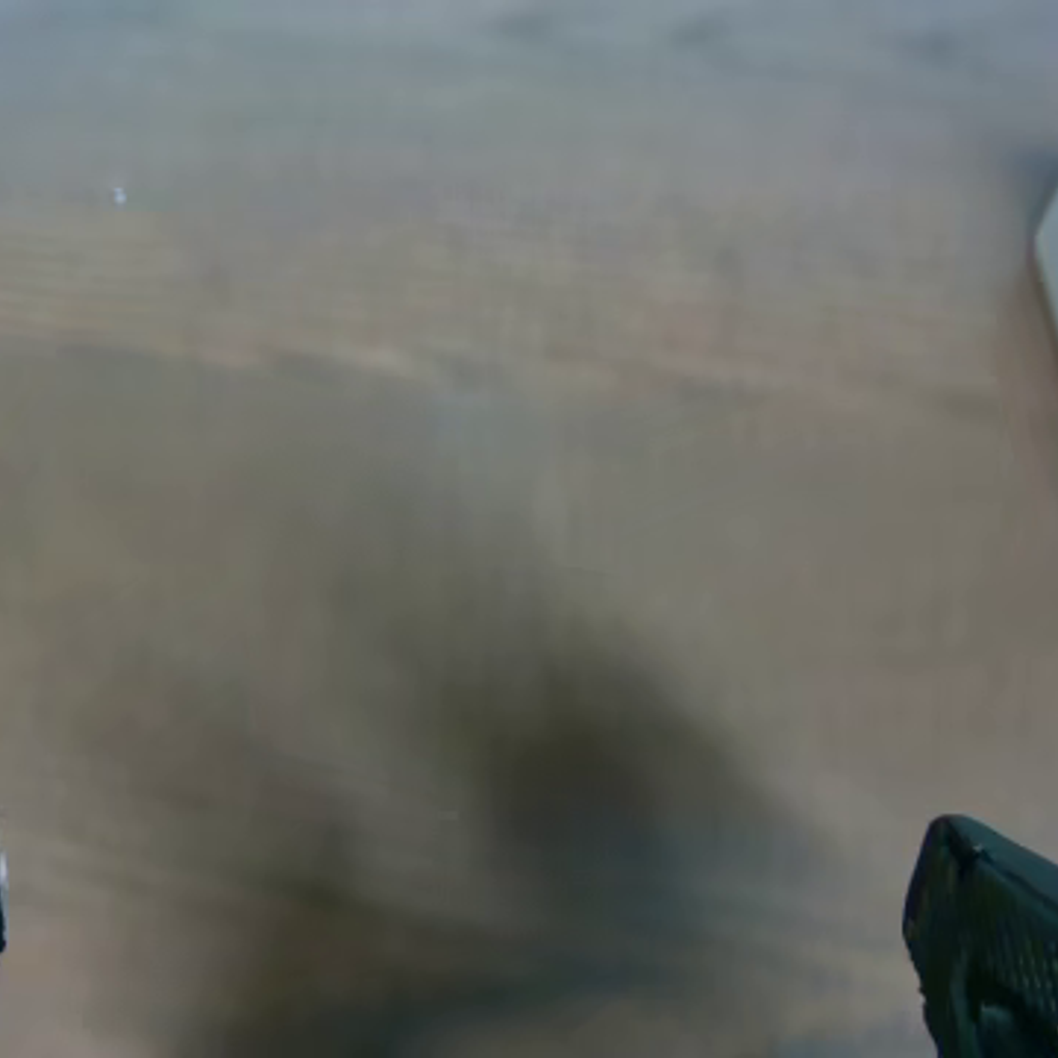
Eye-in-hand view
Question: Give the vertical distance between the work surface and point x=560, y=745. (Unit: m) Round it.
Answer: around 0.00 metres

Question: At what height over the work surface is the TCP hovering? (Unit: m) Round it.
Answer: around 0.13 metres

